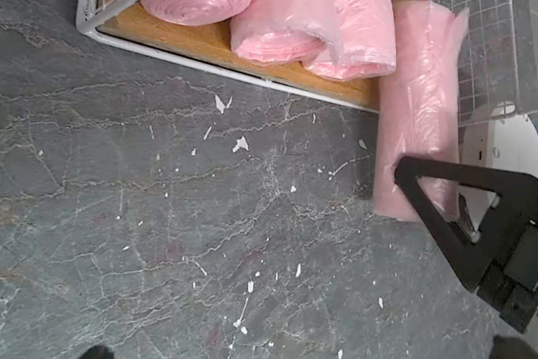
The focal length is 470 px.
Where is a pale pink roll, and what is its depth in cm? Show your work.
Position in the image: (416, 112)
Edge pixels: (380, 108), (457, 113)
Apparent span = sqrt((457 - 380)**2 + (113 - 108)**2) = 77 px
True span ~ 5.2 cm
Depth = focal length * true span / apparent span = 470 * 5.2 / 77 = 31.7 cm
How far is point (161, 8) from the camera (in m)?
0.209
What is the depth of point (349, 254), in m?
0.314
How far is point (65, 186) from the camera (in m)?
0.196
